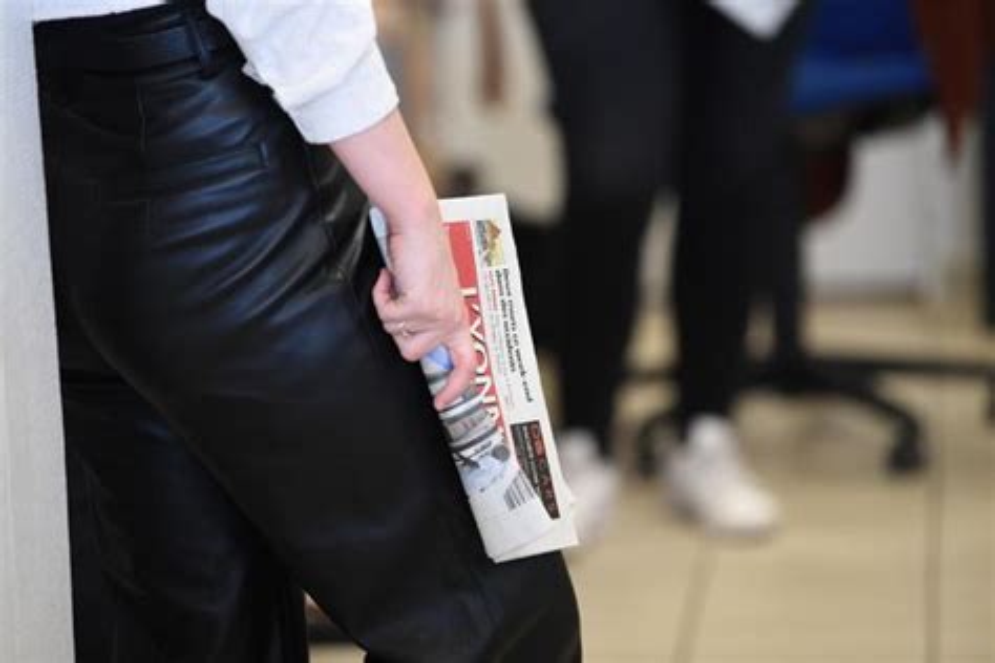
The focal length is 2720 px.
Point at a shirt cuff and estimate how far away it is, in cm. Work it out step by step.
Location: (349, 103)
Opposite edges: (301, 133), (389, 76)
Span in the image = sqrt((389 - 301)^2 + (133 - 76)^2) = 105 px
Physical span: about 8.1 cm
Distance from the camera = focal length * physical span / span in the image = 2720 * 8.1 / 105 = 209.8 cm
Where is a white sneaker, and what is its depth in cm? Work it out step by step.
Location: (718, 483)
Opposite edges: (687, 433), (756, 536)
Span in the image = sqrt((756 - 687)^2 + (536 - 433)^2) = 124 px
Physical span: about 18.1 cm
Distance from the camera = focal length * physical span / span in the image = 2720 * 18.1 / 124 = 397.0 cm
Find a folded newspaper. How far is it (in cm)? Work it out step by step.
Location: (500, 393)
Opposite edges: (467, 200), (525, 552)
Span in the image = sqrt((525 - 467)^2 + (552 - 200)^2) = 357 px
Physical span: about 29.4 cm
Distance from the camera = focal length * physical span / span in the image = 2720 * 29.4 / 357 = 224.0 cm
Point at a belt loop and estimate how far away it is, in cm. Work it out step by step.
Location: (198, 43)
Opposite edges: (185, 9), (208, 76)
Span in the image = sqrt((208 - 185)^2 + (76 - 9)^2) = 71 px
Physical span: about 5.5 cm
Distance from the camera = focal length * physical span / span in the image = 2720 * 5.5 / 71 = 210.7 cm
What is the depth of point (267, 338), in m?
2.144
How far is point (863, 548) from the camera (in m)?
3.869
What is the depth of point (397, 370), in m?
2.204
